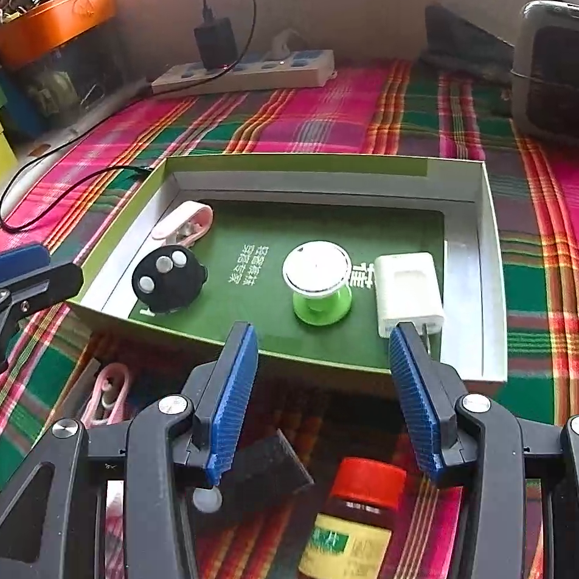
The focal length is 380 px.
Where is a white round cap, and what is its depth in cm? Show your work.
Pixel: (317, 267)
Edges: (282, 269), (351, 269)
Size in the image = 351 - 282 = 69 px
Actual size ≈ 3.4 cm
Depth = focal length · actual size / size in the image = 380 · 3.4 / 69 = 18.7 cm
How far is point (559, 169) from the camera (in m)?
0.268
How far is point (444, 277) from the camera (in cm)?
20.7
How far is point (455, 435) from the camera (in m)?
0.070
